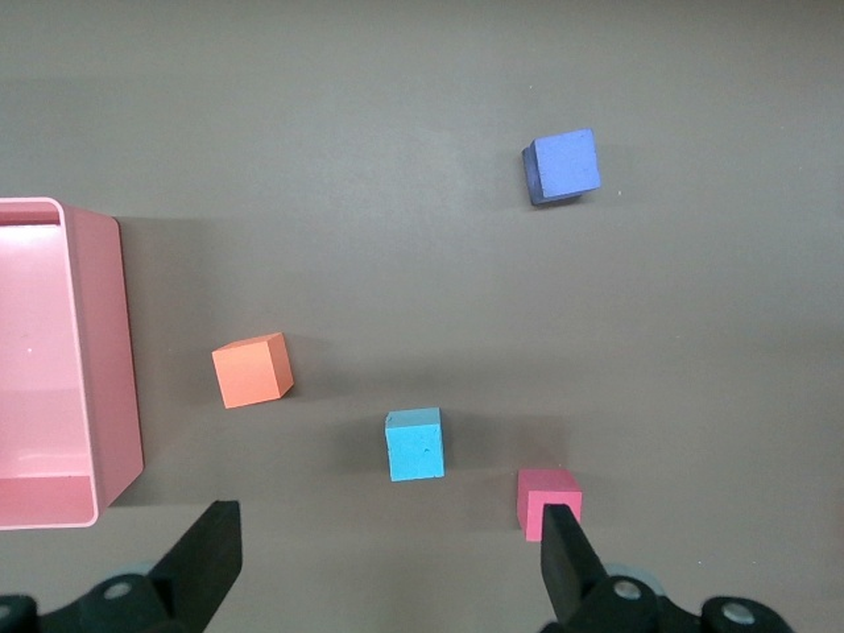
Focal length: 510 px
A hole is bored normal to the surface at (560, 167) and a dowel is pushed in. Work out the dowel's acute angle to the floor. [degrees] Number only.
87
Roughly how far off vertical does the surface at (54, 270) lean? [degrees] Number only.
90
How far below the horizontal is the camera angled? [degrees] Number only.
83
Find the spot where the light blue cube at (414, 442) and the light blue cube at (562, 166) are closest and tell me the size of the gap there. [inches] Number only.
9.6
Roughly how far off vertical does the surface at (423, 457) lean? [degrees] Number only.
89
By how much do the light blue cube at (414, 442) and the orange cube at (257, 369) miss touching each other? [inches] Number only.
4.3
